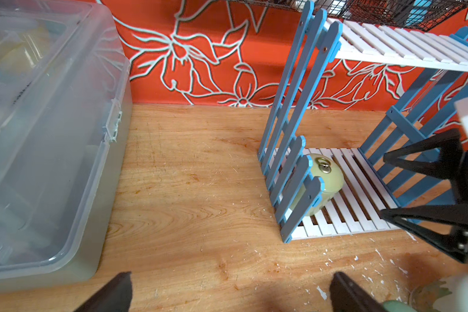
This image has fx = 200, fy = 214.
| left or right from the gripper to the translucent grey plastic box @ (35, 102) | Left. |
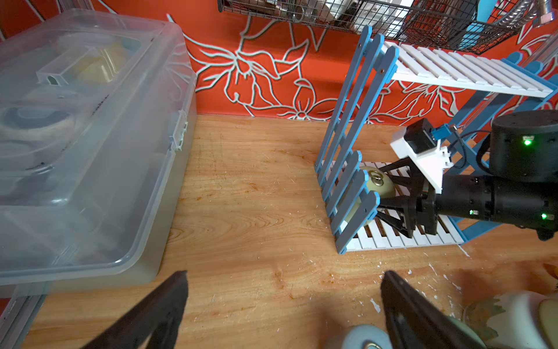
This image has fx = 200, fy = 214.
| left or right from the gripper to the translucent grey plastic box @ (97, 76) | Left. |
